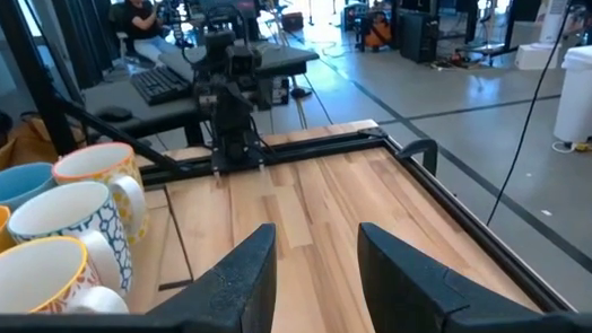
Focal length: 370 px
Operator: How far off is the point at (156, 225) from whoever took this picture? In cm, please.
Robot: 71.1 centimeters
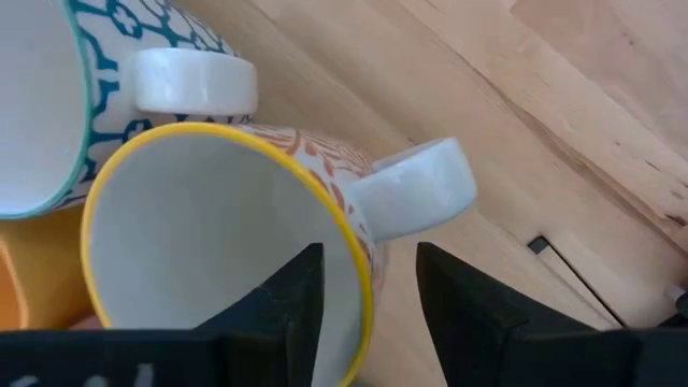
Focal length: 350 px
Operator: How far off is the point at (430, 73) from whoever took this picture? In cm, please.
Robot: 30.0 centimeters
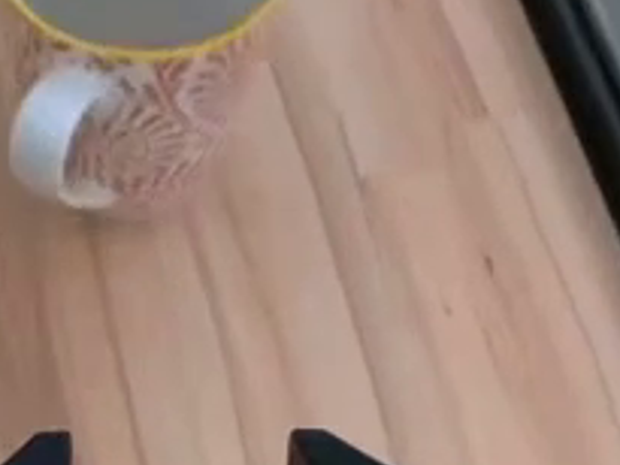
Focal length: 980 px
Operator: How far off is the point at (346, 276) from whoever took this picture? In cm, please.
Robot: 40.7 centimeters
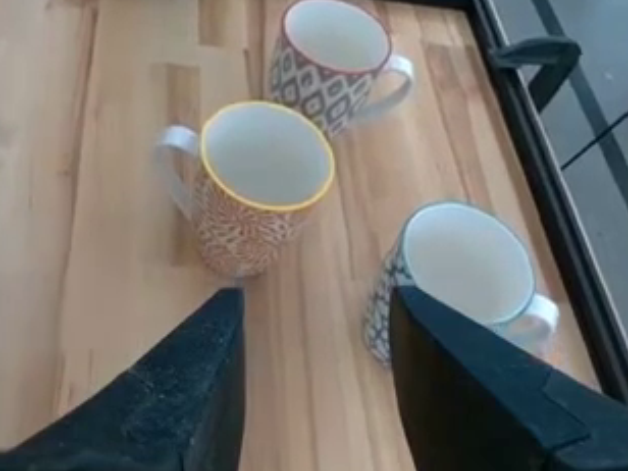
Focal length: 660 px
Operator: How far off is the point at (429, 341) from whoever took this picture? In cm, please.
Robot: 8.9 centimeters
